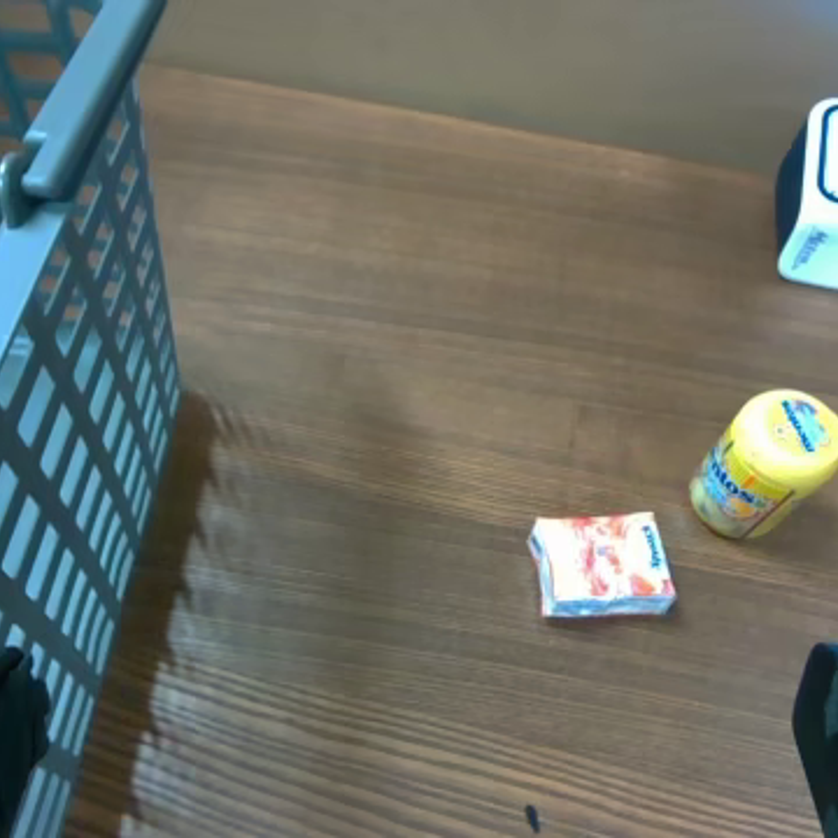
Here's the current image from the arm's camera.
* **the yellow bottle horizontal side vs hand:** Right
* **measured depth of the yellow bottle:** 39.7 cm
